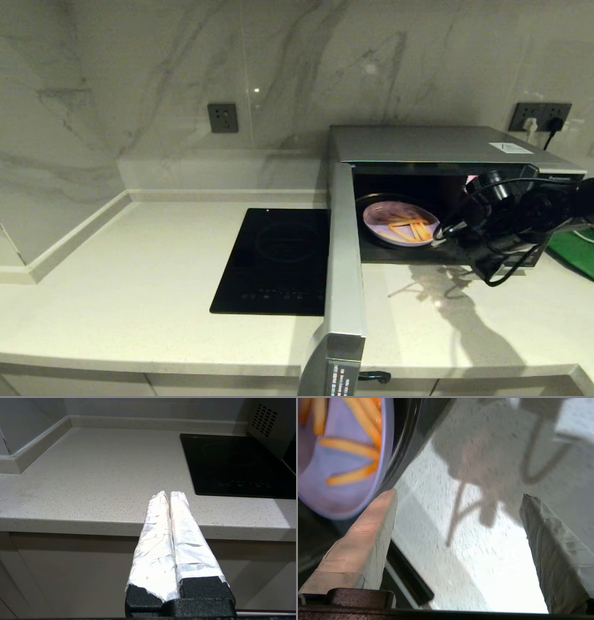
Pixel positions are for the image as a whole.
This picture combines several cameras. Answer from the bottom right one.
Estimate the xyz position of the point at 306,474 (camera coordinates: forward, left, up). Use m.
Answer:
(0.240, 0.172, 0.042)

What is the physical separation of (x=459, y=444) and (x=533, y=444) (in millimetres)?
68

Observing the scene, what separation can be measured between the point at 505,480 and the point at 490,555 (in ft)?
0.279

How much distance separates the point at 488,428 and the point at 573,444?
6.9 cm

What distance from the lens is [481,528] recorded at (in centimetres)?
21.6

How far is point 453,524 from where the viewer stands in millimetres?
232

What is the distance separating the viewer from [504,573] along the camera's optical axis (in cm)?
22.0

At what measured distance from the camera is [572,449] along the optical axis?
15.7 centimetres

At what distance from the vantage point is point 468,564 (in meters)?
0.240

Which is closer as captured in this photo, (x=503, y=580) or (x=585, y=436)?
(x=585, y=436)

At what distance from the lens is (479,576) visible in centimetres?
23.8

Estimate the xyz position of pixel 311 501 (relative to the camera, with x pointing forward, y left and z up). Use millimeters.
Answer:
(225, 155, 8)

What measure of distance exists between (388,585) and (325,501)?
171 mm

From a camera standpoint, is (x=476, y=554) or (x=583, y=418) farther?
(x=476, y=554)

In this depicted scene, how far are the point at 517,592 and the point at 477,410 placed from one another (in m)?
0.191

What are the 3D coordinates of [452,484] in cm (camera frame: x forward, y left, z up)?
(21.6, -0.7, 2.6)

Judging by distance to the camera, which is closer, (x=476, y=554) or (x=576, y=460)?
(x=576, y=460)

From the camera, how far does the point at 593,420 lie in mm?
145

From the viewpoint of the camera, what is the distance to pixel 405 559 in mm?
289

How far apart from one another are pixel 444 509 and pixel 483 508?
47 millimetres

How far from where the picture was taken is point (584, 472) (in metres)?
0.157
